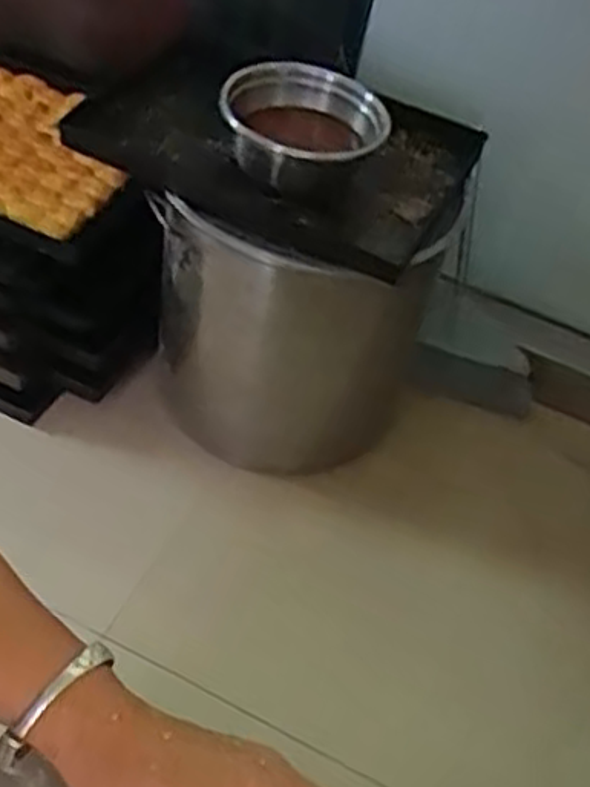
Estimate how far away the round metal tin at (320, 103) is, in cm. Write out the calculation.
Edges: (221, 117), (391, 118)
Physical span: about 25.6 cm
Span in pixels = sqrt((391 - 221)^2 + (118 - 117)^2) = 170 px
Focal length: about 920 px
Distance = focal length * physical span / span in pixels = 920 * 25.6 / 170 = 138.5 cm
